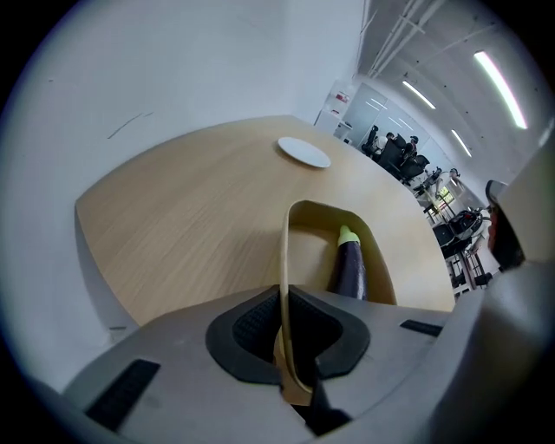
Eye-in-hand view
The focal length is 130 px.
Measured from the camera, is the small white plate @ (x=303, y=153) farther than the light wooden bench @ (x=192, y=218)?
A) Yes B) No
A)
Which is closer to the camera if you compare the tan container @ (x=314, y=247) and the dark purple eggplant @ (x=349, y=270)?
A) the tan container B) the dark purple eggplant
B)
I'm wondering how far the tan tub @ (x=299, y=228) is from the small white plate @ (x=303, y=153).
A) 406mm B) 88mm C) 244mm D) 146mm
C)
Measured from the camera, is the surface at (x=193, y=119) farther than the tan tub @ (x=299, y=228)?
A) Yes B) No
A)
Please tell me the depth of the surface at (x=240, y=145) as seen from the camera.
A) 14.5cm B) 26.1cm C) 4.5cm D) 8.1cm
B)
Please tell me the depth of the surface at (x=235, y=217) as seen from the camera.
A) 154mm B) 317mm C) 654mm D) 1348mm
A)
